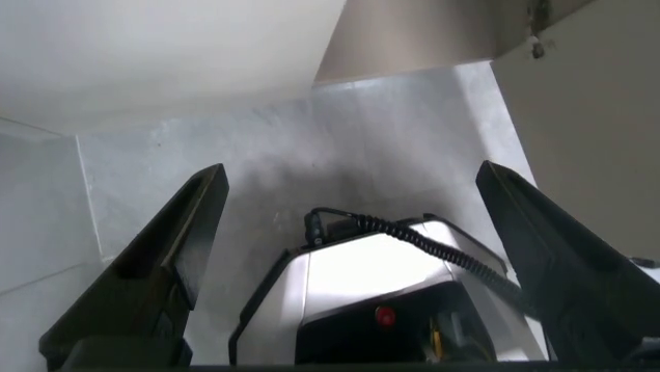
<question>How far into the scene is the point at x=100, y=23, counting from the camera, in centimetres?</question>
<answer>The camera is 25.6 centimetres from the point at x=100, y=23.</answer>
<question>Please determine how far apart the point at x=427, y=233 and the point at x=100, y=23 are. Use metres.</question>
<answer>It comes to 0.444 metres.</answer>
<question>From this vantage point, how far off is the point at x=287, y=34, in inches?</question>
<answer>Around 13.5 inches.</answer>
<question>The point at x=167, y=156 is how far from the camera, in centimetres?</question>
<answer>65.9 centimetres, roughly.</answer>
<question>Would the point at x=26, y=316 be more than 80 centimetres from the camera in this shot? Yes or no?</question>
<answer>no</answer>
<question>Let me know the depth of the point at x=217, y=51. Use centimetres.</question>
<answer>The depth is 34.6 centimetres.</answer>
